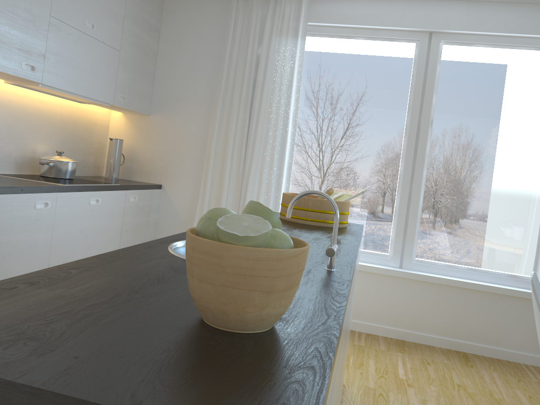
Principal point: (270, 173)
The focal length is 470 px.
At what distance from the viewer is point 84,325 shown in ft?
2.22

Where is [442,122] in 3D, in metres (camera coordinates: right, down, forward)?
(1.39, -0.41, 3.75)

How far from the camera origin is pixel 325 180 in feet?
12.9

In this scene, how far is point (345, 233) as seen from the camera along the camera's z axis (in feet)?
7.28

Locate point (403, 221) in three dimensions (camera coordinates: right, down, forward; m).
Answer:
(1.08, 0.39, 3.76)

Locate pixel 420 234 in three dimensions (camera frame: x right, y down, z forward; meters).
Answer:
(1.21, 0.50, 3.77)

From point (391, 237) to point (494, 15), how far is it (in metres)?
1.90

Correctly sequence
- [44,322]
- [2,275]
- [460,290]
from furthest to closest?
[460,290] > [2,275] > [44,322]

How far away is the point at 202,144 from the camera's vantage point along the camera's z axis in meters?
4.09

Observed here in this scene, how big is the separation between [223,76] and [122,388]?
3.64m

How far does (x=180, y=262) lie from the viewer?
1154 millimetres

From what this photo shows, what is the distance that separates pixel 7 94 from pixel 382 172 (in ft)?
9.23

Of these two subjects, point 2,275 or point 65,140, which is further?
point 65,140

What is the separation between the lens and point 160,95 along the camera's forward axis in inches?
165

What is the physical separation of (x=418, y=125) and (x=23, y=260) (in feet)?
9.79

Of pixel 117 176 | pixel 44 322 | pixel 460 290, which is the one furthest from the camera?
pixel 117 176

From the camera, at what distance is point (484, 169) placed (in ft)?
12.0

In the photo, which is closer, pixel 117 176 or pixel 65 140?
pixel 65 140

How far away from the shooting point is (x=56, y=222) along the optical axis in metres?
2.82

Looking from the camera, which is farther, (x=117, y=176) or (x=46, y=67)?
(x=117, y=176)

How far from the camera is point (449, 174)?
3.73m

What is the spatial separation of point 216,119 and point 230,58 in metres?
0.54

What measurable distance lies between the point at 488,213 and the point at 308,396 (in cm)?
354
